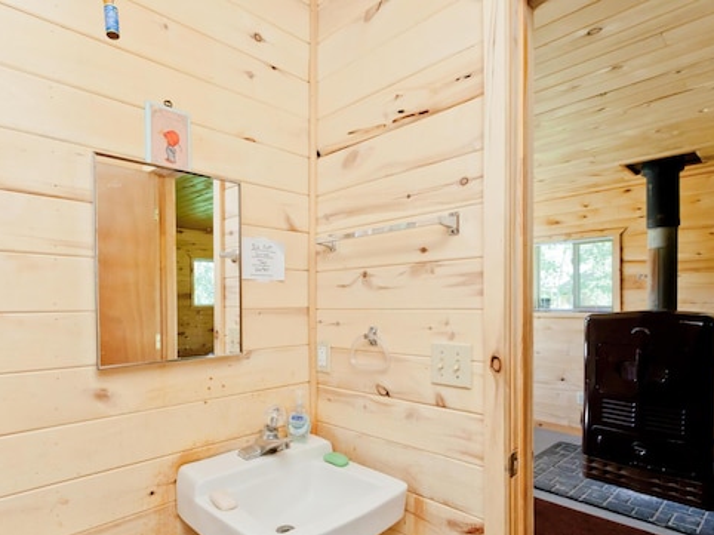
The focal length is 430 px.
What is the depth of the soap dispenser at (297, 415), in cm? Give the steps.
Endpoints: (299, 390), (298, 441)
True size: about 17.4 cm
Apparent size = sqrt((299 - 298)^2 + (441 - 390)^2) = 51 px
Distance = focal length * true size / apparent size = 430 * 17.4 / 51 = 146.7 cm
